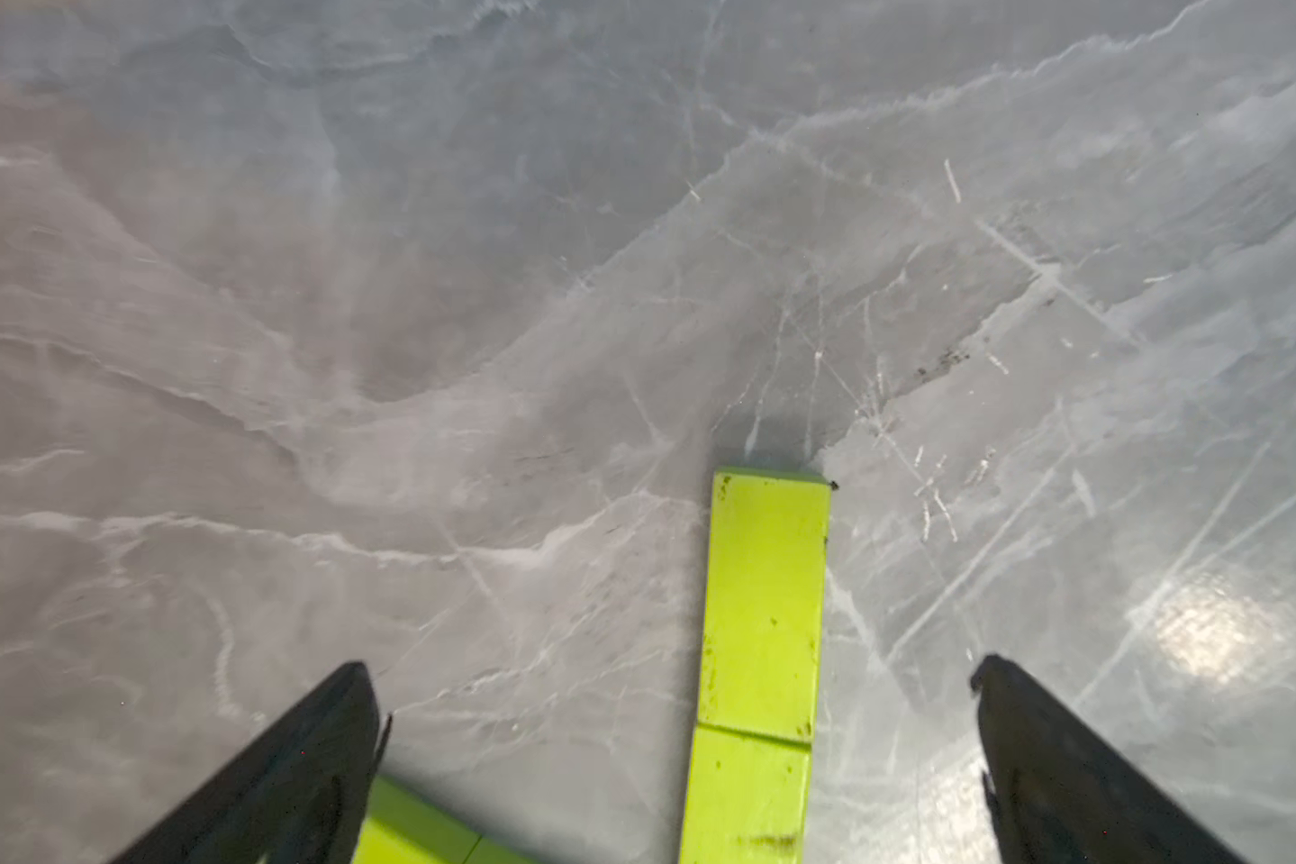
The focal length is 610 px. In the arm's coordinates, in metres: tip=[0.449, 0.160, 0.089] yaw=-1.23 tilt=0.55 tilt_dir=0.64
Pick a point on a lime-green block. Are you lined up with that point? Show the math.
Lime-green block: pixel (771, 511)
Where the gripper would land: (725, 575)
Offset right in the picture ≈ 0.012 m
Offset up in the picture ≈ 0.016 m
Picture right, in the arm's axes = (cos(yaw), sin(yaw)) = (cos(-1.23), sin(-1.23)) = (0.334, -0.942)
Picture up, in the arm's axes = (-sin(yaw), cos(yaw)) = (0.942, 0.334)
Move = offset right × picture right + offset up × picture up = 0.012 × (0.334, -0.942) + 0.016 × (0.942, 0.334) = (0.019, -0.006) m
New position = tip + move = (0.449, 0.160) + (0.019, -0.006) = (0.468, 0.154) m
Length of the move = √(0.019² + (-0.006)²) = 0.01992 m
Lined up (within 0.02 m)? 0.01992 < 0.02, so yes
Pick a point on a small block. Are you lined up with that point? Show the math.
Small block: pixel (417, 845)
Where the gripper would land: (725, 575)
Offset right in the picture ≈ -0.086 m
Offset up in the picture ≈ -0.074 m
Picture right, in the arm's axes = (cos(yaw), sin(yaw)) = (cos(-1.23), sin(-1.23)) = (0.334, -0.942)
Picture up, in the arm's axes = (-sin(yaw), cos(yaw)) = (0.942, 0.334)
Move = offset right × picture right + offset up × picture up = -0.086 × (0.334, -0.942) + (-0.074) × (0.942, 0.334) = (-0.098, 0.056) m
New position = tip + move = (0.449, 0.160) + (-0.098, 0.056) = (0.351, 0.216) m
Length of the move = √((-0.098)² + 0.056²) = 0.113 m
Lined up (within 0.02 m)? 0.113 ≥ 0.02, so no
